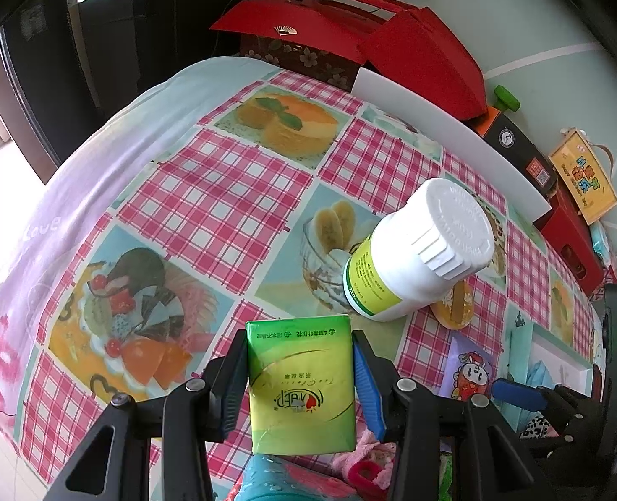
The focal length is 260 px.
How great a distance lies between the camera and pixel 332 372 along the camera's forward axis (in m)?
0.098

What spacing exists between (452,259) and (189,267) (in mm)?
159

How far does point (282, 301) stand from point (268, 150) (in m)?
0.139

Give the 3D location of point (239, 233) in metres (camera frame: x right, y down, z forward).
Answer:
(-0.050, -0.013, 0.184)

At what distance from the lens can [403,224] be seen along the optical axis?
11.6 centimetres

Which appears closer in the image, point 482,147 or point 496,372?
point 496,372

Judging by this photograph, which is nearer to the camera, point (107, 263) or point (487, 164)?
point (107, 263)

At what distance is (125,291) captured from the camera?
14.2 cm

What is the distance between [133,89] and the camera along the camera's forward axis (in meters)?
0.447

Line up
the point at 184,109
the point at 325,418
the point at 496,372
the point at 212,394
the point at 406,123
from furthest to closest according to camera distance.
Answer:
the point at 406,123 > the point at 184,109 > the point at 496,372 > the point at 325,418 > the point at 212,394

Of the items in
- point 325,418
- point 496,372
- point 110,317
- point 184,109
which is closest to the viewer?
point 325,418

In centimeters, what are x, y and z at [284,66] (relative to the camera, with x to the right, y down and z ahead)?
(-4.7, -40.4, 45.8)

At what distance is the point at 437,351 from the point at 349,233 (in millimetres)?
123

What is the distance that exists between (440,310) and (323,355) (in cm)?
12.6

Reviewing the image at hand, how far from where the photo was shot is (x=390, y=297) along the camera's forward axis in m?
0.135

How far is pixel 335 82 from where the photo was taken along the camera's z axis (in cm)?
45.2

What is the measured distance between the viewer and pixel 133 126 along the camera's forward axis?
0.206 meters

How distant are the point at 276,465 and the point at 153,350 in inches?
4.08

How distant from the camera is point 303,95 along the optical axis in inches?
10.97

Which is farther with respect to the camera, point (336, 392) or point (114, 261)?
point (114, 261)

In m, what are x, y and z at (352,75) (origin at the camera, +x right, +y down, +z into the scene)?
(0.092, -0.354, 0.425)

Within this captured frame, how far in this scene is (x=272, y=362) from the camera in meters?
0.100

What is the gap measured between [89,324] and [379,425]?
18.4 centimetres
